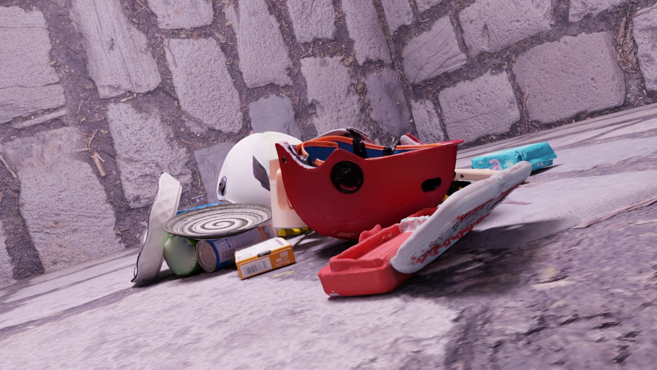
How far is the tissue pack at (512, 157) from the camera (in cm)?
88.5
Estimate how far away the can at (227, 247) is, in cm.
78.0
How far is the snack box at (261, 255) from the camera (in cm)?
67.3
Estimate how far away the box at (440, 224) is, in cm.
42.5
